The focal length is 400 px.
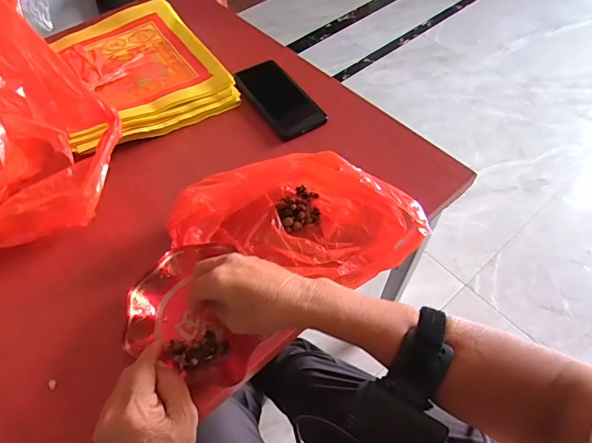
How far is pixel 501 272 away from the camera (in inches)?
40.48

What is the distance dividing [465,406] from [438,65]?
59.14 inches

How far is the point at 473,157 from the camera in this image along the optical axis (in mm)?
1276

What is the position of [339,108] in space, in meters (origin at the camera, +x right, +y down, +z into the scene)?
(0.062, -0.163, 0.569)

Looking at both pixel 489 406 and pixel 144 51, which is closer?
pixel 489 406

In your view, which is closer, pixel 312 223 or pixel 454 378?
pixel 454 378

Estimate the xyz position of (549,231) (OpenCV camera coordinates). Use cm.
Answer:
(68.9, 2.8, 107.5)

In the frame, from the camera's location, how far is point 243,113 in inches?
22.69

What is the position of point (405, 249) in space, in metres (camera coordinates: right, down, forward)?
(0.117, 0.030, 0.424)

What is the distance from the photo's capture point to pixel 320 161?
0.448 metres

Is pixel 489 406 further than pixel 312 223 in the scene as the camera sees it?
No

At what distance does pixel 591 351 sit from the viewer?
0.899 metres

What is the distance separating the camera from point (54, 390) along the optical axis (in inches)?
14.71

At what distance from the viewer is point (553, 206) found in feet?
3.669

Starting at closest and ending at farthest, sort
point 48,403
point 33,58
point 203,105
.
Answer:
1. point 48,403
2. point 33,58
3. point 203,105

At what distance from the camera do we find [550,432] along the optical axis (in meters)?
0.278

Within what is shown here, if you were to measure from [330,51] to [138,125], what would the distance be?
47.51 inches

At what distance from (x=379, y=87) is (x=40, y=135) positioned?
1265 mm

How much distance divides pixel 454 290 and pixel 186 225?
0.799 m

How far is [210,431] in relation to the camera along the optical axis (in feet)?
1.578

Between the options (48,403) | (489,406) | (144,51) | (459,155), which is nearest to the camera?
(489,406)

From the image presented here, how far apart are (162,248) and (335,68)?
1270 mm

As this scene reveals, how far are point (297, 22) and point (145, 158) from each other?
1.379m
